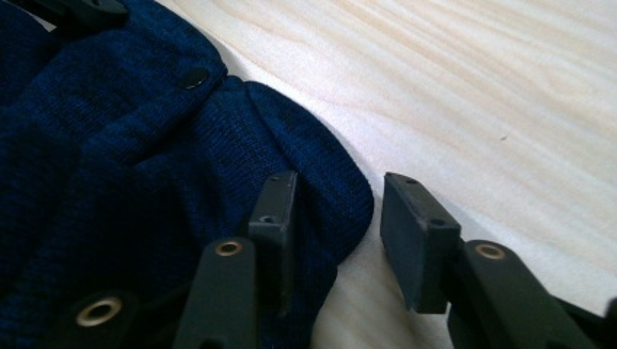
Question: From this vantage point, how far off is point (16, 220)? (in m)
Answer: 0.062 meters, roughly.

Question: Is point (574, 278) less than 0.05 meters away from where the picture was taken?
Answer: No

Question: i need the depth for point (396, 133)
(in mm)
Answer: It's about 124 millimeters away.

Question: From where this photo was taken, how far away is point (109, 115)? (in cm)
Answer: Looks like 10.7 centimeters.

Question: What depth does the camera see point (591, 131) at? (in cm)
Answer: Looks like 11.5 centimeters.

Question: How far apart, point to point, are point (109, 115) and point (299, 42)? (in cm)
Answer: Best guess: 8.4 centimeters.

